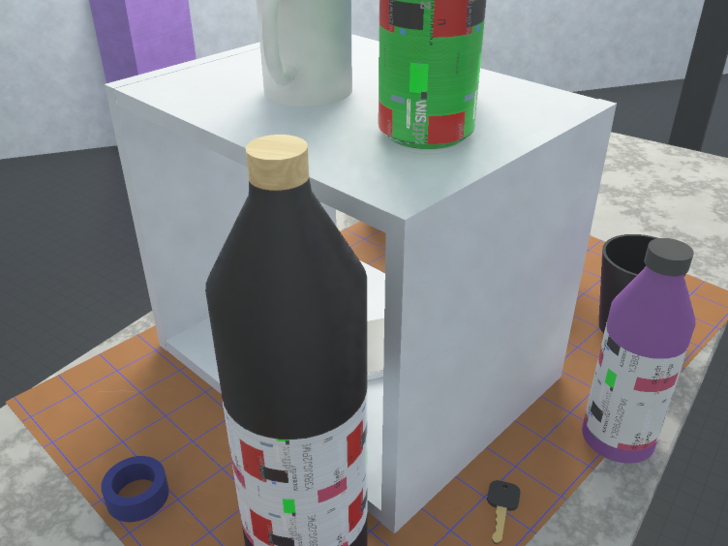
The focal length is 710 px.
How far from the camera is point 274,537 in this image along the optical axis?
0.446 meters

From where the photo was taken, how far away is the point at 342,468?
1.382 feet

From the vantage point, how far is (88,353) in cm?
69.1

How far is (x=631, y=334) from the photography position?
1.681 ft

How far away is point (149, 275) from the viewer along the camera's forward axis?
2.117ft

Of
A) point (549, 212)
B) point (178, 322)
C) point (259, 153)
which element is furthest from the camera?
point (178, 322)

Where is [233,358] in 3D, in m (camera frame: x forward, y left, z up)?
(0.371, 0.068, -0.045)

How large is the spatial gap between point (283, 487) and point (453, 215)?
18.8 cm

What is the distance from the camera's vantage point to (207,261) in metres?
0.685

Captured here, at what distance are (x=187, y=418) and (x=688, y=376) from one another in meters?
0.462

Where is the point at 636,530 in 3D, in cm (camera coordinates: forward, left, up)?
(52.7, -20.2, -19.1)

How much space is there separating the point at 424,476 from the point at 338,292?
0.222 m

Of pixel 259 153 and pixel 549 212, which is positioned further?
pixel 549 212

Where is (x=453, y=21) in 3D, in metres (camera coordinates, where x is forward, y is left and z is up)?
(0.399, -0.051, 0.143)

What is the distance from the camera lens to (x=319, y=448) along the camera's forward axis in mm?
401

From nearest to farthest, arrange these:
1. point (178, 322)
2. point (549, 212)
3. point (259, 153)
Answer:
1. point (259, 153)
2. point (549, 212)
3. point (178, 322)

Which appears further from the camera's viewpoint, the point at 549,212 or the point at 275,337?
the point at 549,212

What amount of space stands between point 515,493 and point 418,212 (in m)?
0.278

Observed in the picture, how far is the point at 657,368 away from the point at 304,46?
0.343 meters

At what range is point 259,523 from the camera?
44.5cm

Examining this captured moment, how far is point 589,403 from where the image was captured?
58.5 cm

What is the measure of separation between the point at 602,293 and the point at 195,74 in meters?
0.432
